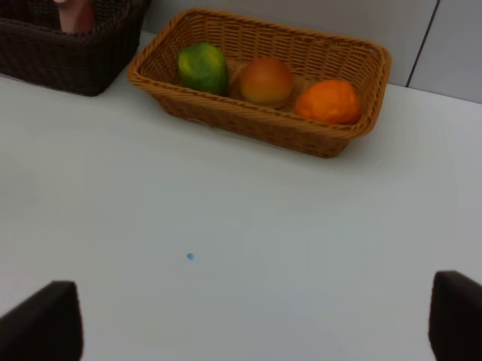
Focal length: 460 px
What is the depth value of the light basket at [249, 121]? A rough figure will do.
Approx. 0.52 metres.
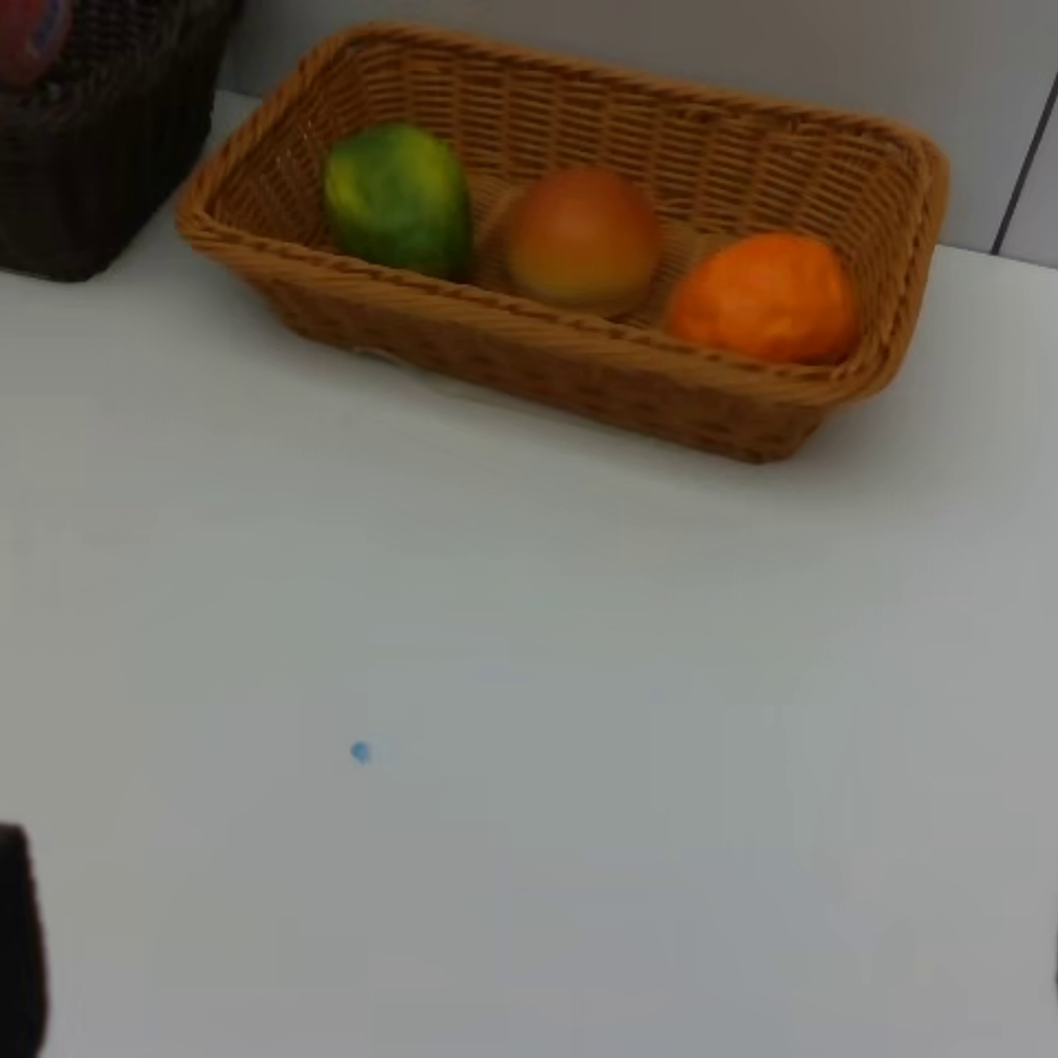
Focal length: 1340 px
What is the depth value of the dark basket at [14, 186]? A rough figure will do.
Approx. 0.53 metres.
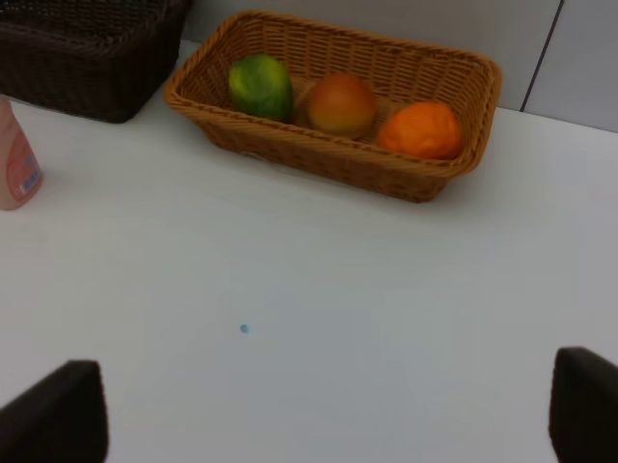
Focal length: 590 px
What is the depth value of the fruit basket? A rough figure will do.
Approx. 0.52 metres.
